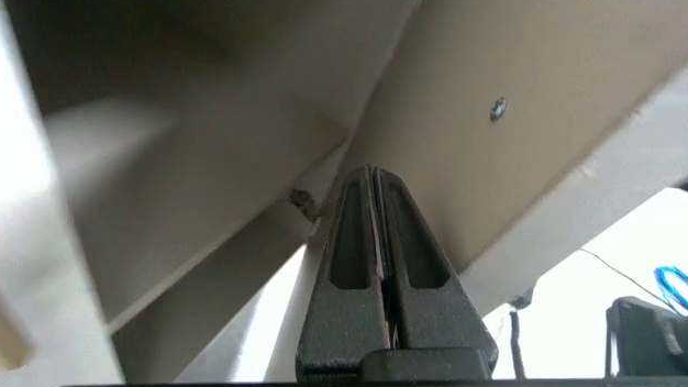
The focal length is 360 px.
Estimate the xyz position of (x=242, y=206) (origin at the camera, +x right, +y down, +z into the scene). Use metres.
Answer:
(-0.105, 0.013, 0.370)

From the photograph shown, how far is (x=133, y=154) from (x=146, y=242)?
0.374 feet

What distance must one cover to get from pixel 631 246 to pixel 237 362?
1260mm

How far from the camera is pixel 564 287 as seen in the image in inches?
39.09

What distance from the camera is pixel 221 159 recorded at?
15.99 inches

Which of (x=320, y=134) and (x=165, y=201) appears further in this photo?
(x=320, y=134)

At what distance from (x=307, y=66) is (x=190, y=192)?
0.244m

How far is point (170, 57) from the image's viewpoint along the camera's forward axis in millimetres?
504

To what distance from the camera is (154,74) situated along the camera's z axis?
470 mm

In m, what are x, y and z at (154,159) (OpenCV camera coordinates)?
(-0.199, -0.035, 0.375)

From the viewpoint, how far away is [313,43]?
1.552ft

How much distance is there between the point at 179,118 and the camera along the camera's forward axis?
0.430 m

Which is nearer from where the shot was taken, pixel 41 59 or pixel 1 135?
pixel 1 135

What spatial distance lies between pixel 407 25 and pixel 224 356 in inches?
24.74

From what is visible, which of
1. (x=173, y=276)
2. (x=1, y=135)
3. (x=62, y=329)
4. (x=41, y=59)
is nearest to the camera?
(x=1, y=135)

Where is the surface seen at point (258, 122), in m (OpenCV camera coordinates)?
(-0.112, -0.093, 0.472)

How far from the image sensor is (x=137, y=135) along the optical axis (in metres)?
0.391

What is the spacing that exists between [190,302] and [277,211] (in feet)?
0.713

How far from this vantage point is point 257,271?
63.9 centimetres

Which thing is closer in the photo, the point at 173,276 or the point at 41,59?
the point at 173,276

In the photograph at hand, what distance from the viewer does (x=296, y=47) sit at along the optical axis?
0.489 meters

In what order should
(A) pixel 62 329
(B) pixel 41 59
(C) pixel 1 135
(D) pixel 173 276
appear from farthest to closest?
1. (B) pixel 41 59
2. (D) pixel 173 276
3. (A) pixel 62 329
4. (C) pixel 1 135

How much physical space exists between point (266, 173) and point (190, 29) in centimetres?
31.3
